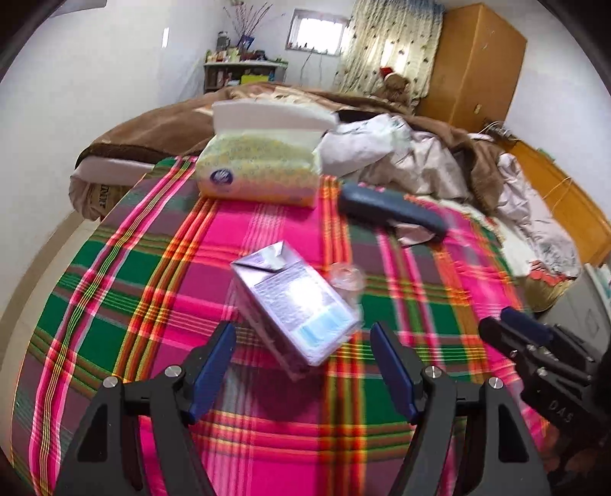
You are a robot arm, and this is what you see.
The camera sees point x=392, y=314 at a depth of 184 millimetres.
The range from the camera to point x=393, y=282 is 208 millimetres.
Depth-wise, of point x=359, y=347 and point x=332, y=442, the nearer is point x=332, y=442.
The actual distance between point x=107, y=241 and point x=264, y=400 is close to 208 millimetres.
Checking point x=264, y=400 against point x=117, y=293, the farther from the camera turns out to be point x=117, y=293.
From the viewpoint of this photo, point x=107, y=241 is 175 millimetres away.
